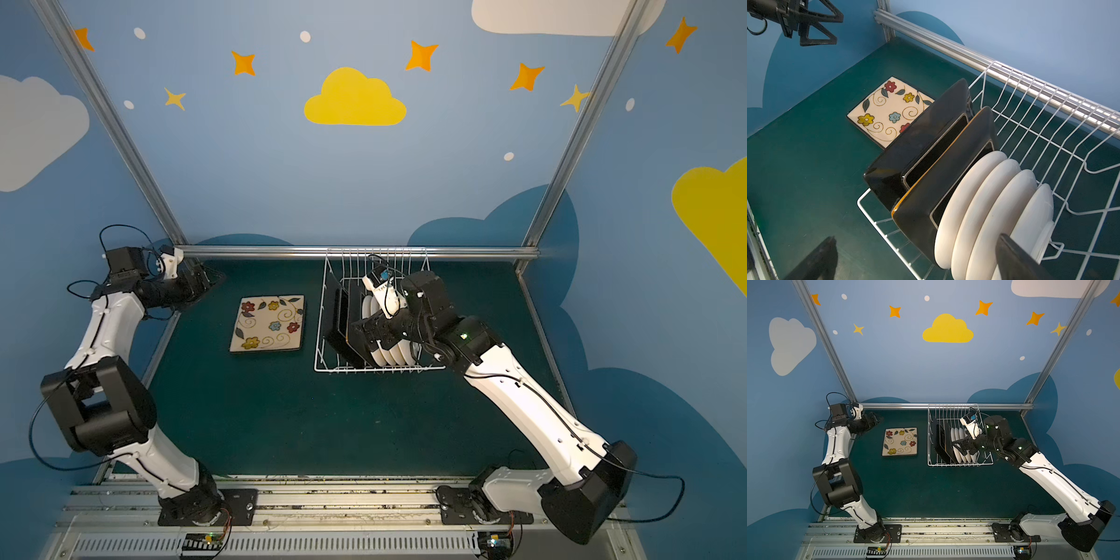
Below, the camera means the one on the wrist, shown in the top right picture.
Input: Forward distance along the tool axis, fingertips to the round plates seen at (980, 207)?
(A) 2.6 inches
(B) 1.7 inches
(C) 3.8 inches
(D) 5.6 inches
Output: (C)
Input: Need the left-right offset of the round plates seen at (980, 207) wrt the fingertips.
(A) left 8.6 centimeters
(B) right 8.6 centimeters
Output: (B)
